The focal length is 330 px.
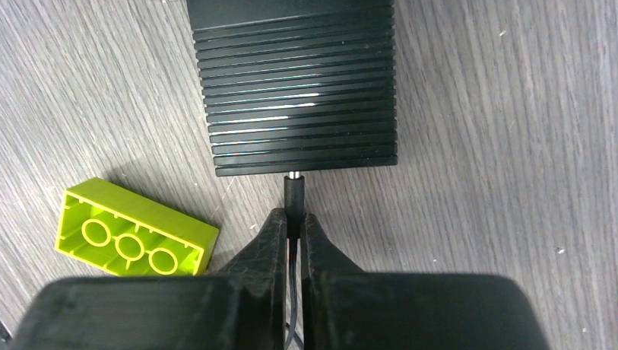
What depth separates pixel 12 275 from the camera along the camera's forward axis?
180 millimetres

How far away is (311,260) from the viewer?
0.288 feet

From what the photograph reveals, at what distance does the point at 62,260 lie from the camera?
17.2 cm

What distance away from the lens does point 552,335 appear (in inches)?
6.17

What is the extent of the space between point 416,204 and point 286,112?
0.07m

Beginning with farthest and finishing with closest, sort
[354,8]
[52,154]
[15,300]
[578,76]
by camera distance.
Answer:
[15,300]
[52,154]
[578,76]
[354,8]

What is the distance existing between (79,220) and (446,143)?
164 millimetres

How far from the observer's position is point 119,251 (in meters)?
0.14

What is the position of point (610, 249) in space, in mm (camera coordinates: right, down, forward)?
(128, 32, 141)

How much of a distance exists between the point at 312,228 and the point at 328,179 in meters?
0.03

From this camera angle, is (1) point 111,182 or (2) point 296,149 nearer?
(2) point 296,149

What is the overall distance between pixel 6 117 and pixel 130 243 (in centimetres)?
8.5

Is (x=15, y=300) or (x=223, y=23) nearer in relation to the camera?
(x=223, y=23)

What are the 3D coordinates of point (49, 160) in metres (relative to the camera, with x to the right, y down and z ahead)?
(-0.126, -0.007, 0.155)

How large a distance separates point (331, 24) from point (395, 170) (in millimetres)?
66

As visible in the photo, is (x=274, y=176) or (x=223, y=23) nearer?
(x=223, y=23)

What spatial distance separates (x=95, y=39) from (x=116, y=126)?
0.04 m

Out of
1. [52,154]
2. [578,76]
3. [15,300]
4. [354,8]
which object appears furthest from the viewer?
[15,300]

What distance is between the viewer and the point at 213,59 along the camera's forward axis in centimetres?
10.4

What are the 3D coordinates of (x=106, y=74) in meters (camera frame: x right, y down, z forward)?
(-0.088, -0.043, 0.140)

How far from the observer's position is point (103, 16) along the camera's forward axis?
0.13 m

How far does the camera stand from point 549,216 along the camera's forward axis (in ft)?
0.46

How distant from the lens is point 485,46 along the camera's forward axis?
0.12m
